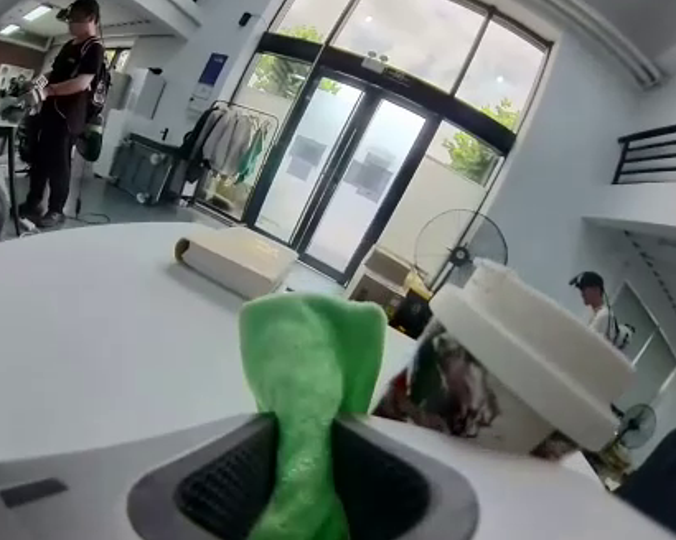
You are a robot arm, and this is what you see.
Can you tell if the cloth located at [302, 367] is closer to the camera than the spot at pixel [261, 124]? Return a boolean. True
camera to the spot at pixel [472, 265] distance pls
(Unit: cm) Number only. 207.9
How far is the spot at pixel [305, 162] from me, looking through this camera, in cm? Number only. 303.3
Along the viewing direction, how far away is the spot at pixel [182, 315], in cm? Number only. 24.3
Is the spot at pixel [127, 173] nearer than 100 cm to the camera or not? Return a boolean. False
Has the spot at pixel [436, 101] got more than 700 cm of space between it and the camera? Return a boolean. False
